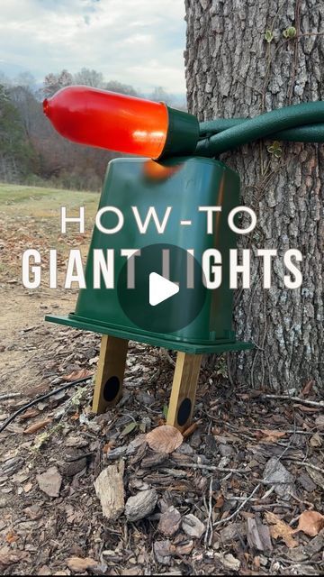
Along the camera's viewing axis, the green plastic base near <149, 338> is 1.63 metres out.
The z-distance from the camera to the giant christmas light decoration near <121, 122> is 1.61 metres.
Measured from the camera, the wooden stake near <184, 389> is 1.69 metres away.
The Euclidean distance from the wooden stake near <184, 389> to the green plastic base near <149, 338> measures 0.15 metres.
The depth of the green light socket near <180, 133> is 1.66 metres.
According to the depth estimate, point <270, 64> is 1.79 metres from the camera.
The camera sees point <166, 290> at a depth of 1.66 metres.
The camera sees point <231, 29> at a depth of 1.82 metres.
